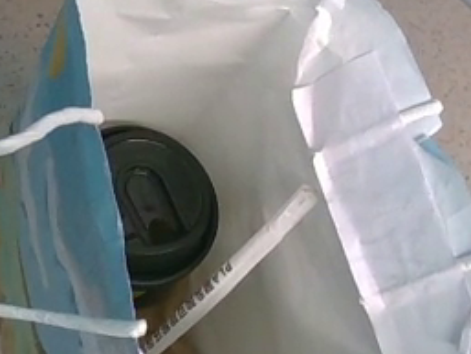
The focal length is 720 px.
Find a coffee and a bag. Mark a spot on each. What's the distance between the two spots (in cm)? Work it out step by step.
Coffee: pixel (158, 200), depth ≈ 36.6 cm
Bag: pixel (391, 193), depth ≈ 29.0 cm
Offset across the image ≈ 9.8 cm
Depth offset = 36.6 - 29.0 = 7.6 cm
Total distance = √(offset across the image² + depth offset²) = √(9.8² + 7.6²) = 12.4 cm
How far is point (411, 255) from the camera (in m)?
0.282
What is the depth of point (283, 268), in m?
0.354
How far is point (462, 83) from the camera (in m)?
0.719
